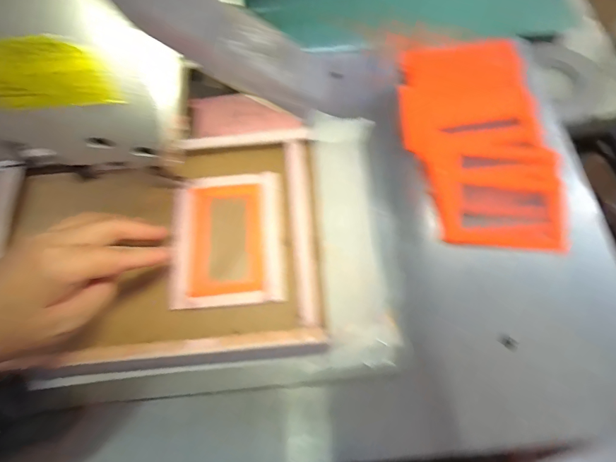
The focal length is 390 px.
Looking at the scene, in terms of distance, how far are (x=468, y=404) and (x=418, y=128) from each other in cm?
24.7

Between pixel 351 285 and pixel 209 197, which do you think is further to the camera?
pixel 209 197

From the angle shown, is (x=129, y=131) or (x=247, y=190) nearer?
(x=129, y=131)

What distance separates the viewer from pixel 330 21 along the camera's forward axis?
50.5 cm

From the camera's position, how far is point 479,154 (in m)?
0.357

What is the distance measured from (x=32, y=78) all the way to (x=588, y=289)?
0.389 metres

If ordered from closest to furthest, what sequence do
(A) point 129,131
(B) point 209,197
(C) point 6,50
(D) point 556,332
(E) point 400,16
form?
(C) point 6,50, (A) point 129,131, (D) point 556,332, (B) point 209,197, (E) point 400,16

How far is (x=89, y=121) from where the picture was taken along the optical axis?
21.4cm

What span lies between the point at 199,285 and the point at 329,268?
111 millimetres

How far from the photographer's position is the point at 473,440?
0.935 feet

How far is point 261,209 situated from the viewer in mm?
357

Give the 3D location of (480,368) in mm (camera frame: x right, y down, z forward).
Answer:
(137, 109, 310)

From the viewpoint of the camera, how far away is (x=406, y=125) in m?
0.384

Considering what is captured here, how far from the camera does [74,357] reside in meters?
0.294

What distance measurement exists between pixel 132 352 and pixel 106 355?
0.062 ft

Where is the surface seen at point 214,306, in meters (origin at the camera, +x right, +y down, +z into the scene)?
(-0.077, 0.063, 0.324)

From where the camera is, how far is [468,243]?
0.336 metres

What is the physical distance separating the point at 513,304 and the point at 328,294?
0.152 metres

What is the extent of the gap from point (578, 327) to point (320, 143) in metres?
0.266

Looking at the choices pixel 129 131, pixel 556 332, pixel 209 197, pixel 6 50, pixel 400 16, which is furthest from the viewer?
pixel 400 16

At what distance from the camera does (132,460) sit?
11.26 inches

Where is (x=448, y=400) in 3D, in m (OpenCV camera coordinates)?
(0.107, 0.130, 0.299)
